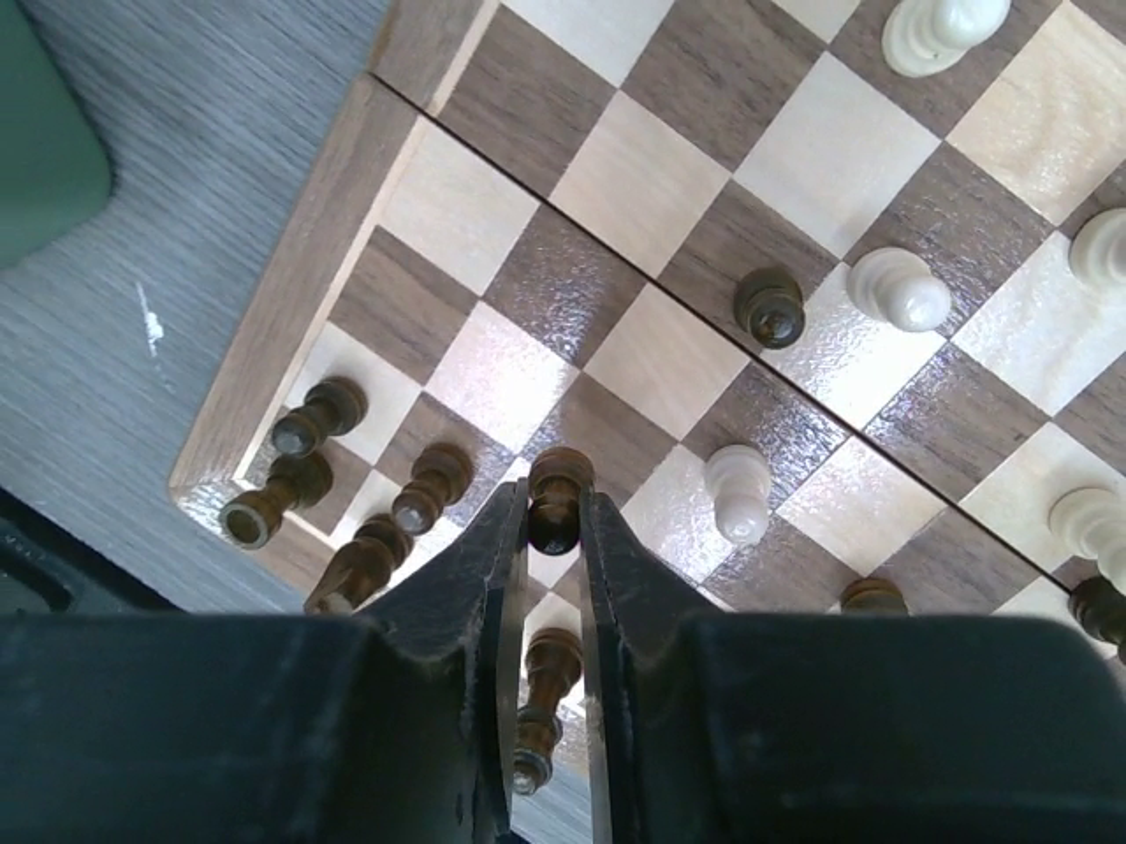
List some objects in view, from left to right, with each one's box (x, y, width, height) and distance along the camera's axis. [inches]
- green plastic box: [0, 0, 111, 269], 7.1 in
- wooden chess board: [171, 0, 955, 624], 6.1 in
- white chess piece: [704, 445, 68, 100], 6.3 in
- white chess piece: [846, 248, 106, 84], 5.1 in

